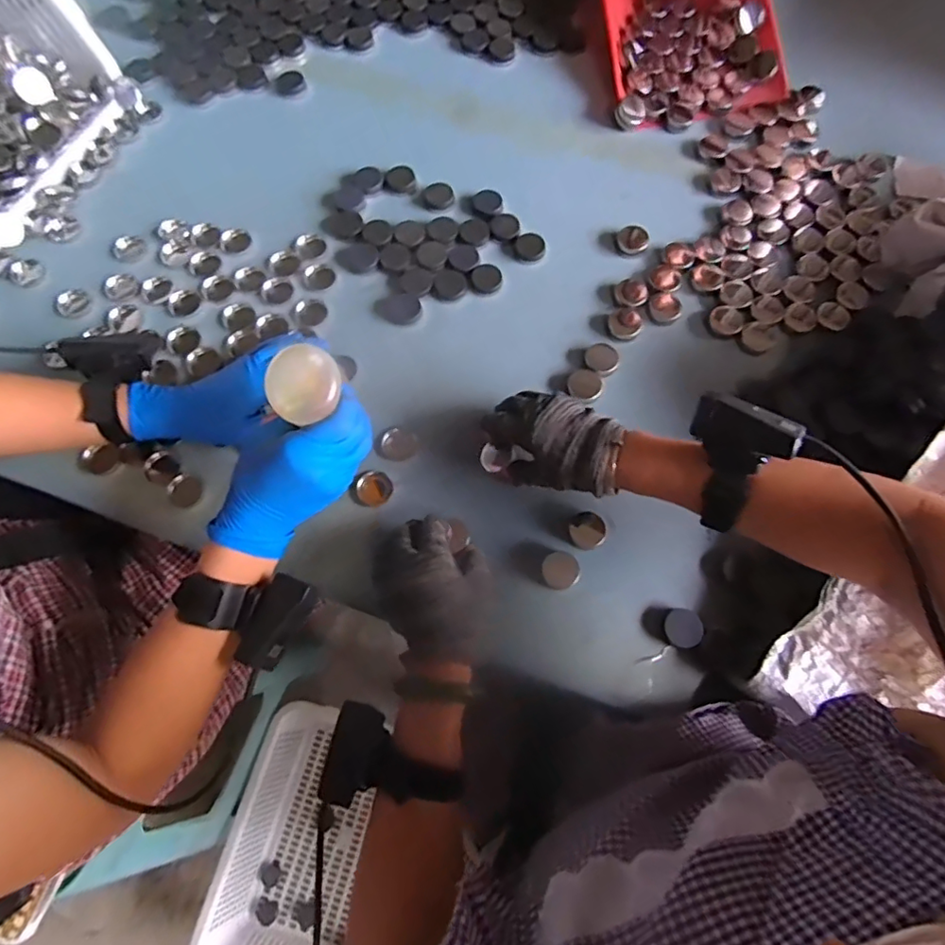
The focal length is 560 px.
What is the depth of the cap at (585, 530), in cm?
52.4
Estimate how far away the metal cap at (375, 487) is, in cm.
53.6
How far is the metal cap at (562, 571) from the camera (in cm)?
51.6
